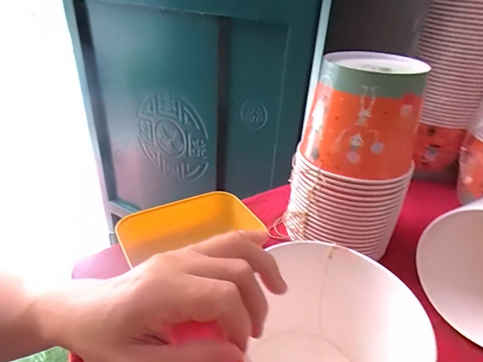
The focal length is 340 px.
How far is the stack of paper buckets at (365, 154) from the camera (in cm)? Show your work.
Endpoints: (380, 53), (333, 243)
Physical size ≈ 28.5 cm
Size in pixels = √((380 − 333)² + (243 − 53)²) = 196 px
Distance = focal length × physical size / size in pixels = 340 × 28.5 / 196 = 49.4 cm
